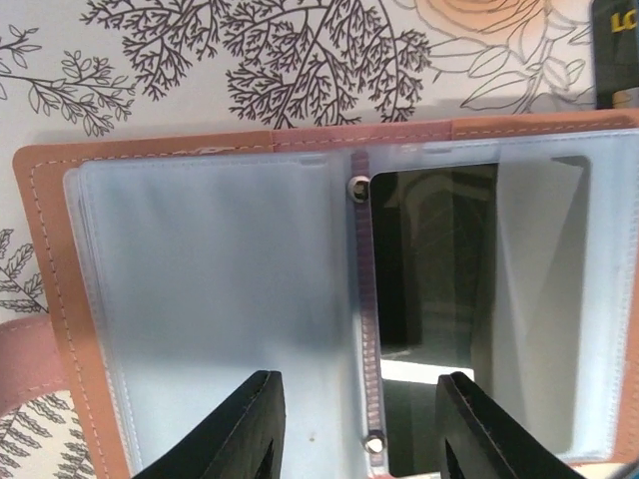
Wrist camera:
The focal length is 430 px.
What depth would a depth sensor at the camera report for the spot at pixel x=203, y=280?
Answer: It's about 4 inches away.
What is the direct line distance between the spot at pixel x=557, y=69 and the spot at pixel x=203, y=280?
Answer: roughly 4 inches
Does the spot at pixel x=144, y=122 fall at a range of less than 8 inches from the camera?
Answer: yes
